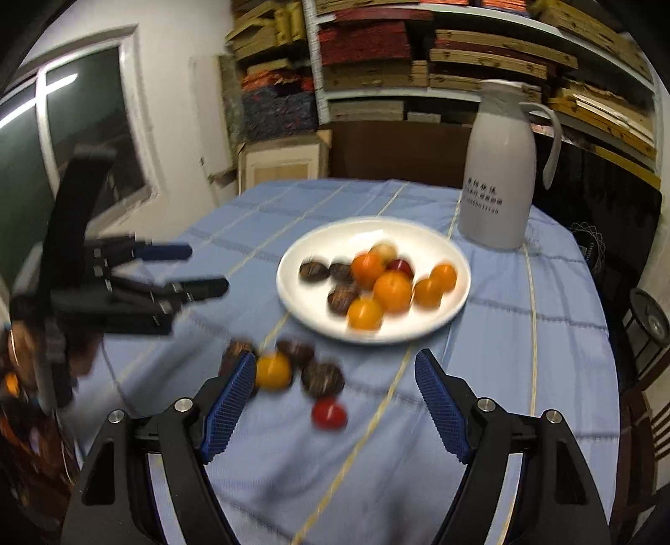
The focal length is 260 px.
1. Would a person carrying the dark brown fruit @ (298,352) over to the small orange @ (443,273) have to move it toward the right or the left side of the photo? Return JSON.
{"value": "right"}
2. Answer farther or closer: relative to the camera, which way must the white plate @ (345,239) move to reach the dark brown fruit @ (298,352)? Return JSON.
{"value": "closer"}
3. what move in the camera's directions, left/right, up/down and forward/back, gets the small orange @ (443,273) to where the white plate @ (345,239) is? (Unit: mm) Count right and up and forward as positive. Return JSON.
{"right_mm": -117, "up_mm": 61, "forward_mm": 124}
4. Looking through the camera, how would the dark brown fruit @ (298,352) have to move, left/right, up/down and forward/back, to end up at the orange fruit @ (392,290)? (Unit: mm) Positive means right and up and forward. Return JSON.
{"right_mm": 98, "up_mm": 60, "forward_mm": 37}
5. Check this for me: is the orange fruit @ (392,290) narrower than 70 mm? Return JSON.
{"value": true}
